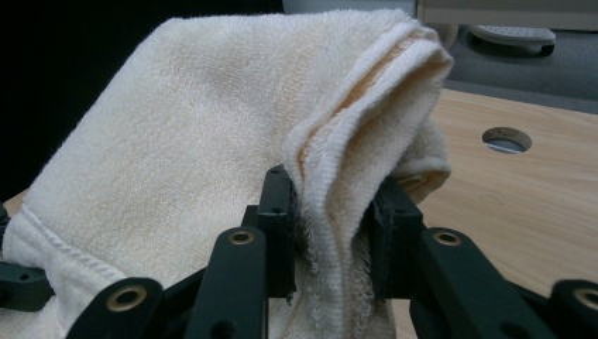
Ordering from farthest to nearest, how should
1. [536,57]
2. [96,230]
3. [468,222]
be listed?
[536,57] → [468,222] → [96,230]

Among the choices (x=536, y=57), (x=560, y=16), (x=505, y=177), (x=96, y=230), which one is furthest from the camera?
(x=536, y=57)

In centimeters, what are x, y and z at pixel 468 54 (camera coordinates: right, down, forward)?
(90.8, -61.1, 162.2)

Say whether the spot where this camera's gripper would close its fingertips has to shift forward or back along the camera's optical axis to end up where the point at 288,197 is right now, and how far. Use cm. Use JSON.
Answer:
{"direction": "back", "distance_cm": 3.4}

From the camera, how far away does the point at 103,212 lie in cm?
10.0

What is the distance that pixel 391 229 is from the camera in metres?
0.072

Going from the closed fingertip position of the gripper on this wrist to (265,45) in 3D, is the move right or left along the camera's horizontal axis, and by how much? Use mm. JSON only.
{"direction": "left", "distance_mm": 19}

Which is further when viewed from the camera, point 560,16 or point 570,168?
point 560,16

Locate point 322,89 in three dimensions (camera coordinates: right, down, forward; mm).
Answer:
(6, -21, 83)

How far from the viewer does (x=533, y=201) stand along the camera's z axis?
29.0 cm

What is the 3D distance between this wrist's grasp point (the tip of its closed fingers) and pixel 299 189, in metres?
0.032

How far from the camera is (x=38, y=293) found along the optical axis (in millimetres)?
136

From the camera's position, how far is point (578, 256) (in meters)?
0.247

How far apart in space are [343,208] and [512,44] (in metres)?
1.870

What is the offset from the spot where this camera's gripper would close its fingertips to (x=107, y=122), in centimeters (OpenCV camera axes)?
(-8.1, -2.4, 0.2)

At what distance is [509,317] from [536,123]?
1.356ft

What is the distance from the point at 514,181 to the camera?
311 millimetres

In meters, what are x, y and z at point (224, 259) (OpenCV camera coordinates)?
(-0.015, 0.018, 0.062)

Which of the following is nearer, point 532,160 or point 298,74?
point 298,74

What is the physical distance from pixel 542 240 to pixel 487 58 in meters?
1.624

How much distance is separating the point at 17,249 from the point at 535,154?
1.414 ft

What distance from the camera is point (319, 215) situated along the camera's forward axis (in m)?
0.074

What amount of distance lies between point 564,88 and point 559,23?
354mm

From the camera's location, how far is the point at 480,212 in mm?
292

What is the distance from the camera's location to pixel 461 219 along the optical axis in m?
0.290

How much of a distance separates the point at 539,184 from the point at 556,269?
3.70 inches
